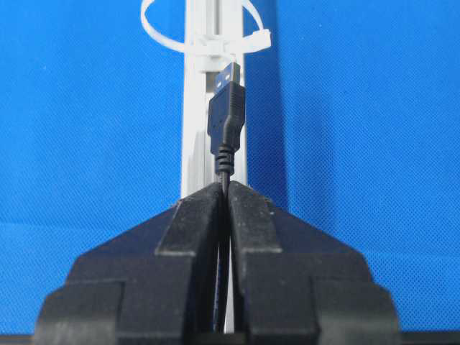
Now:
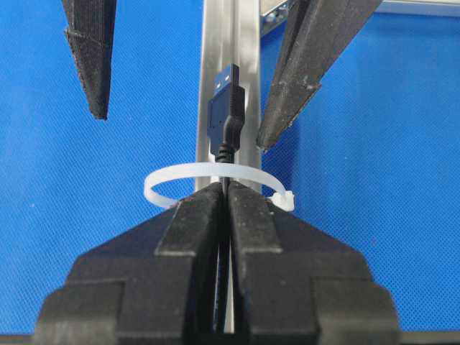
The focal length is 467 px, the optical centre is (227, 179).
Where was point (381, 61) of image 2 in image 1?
out of view
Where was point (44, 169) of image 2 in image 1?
[54, 41]
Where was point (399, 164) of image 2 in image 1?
[367, 30]
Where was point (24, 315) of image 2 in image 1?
[45, 155]
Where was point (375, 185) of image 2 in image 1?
[346, 48]
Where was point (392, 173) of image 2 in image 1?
[361, 37]
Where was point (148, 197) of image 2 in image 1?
[146, 28]
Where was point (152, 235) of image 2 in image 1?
on the gripper
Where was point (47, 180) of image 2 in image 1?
[56, 50]
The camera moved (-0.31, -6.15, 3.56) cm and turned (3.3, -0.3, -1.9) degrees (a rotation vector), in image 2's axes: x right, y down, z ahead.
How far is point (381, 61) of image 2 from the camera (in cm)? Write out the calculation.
In image 1: out of view, so can't triangulate
Depth by eye ≈ 27.3 cm
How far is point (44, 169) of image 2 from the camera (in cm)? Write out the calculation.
In image 1: (54, 41)
Lens distortion: small
With the camera's turn undone = (54, 41) rotated by (-3.3, 0.3, 1.9) degrees = (64, 65)
Shift in y = 65 - 169 = -104 px
Pixels from centre = 65 - 179 = -114 px
Depth = (focal length * move down - pixels from centre * move ahead) / shift = (467 * (-6.15) - (-114) * 3.56) / (-104) = (-2872.05 - (-405.84)) / (-104) = -2466.21 / (-104) = 23.7 cm
